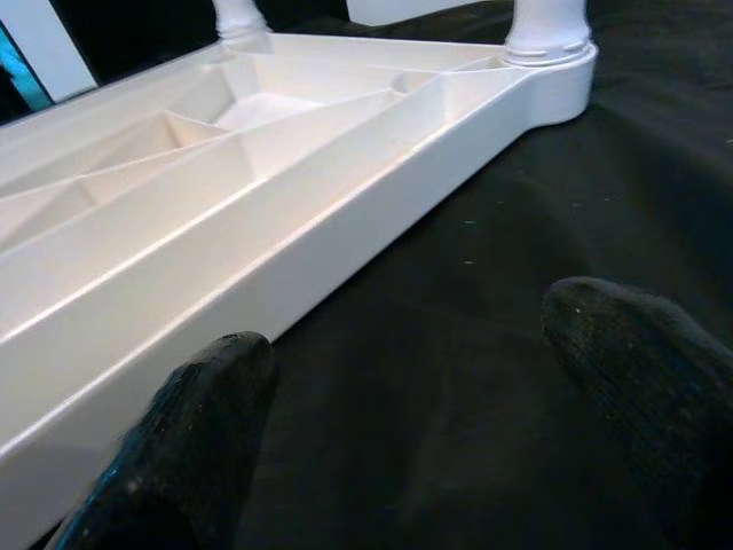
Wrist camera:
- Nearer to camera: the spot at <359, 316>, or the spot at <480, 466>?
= spot at <480, 466>
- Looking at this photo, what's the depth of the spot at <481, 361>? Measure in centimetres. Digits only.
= 16.1
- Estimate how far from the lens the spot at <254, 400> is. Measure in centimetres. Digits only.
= 8.6
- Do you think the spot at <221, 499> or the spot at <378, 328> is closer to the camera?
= spot at <221, 499>
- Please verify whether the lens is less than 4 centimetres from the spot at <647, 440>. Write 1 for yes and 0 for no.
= 0
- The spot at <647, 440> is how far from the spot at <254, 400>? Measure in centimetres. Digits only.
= 6.5
